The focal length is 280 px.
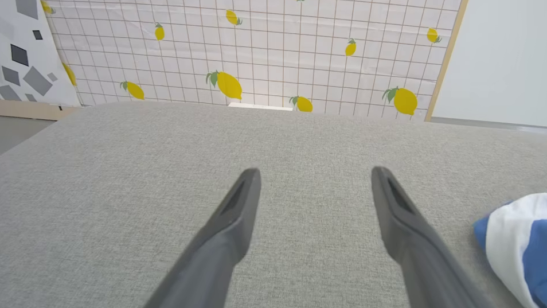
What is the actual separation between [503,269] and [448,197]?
91mm

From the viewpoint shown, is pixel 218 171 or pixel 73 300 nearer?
pixel 73 300

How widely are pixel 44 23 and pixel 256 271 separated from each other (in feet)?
3.770

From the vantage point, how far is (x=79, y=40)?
95.6 cm

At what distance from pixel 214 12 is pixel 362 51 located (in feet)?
1.482

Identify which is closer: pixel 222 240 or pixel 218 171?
pixel 222 240

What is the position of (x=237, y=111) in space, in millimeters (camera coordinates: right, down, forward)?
(-55, -66, 436)

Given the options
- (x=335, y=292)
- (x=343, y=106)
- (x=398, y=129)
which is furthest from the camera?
(x=343, y=106)

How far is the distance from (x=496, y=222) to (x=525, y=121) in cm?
117.8

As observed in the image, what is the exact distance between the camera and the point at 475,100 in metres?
0.984

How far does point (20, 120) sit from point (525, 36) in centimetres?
192.2

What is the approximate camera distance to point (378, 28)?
0.781 meters

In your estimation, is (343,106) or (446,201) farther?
(343,106)

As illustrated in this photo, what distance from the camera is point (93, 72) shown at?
1013 millimetres

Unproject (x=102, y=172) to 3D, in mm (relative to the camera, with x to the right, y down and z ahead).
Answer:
(-174, 19, 301)

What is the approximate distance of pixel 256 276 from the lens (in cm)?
19.6

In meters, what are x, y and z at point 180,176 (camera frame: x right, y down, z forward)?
(-0.092, 0.022, 0.289)

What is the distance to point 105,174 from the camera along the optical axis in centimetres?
29.7

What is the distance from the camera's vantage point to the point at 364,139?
0.353 meters

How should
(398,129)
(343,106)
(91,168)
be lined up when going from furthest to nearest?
(343,106) → (398,129) → (91,168)

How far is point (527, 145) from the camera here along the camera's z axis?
350 millimetres

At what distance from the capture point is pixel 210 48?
89.6 cm

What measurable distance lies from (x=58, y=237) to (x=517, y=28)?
1249 millimetres
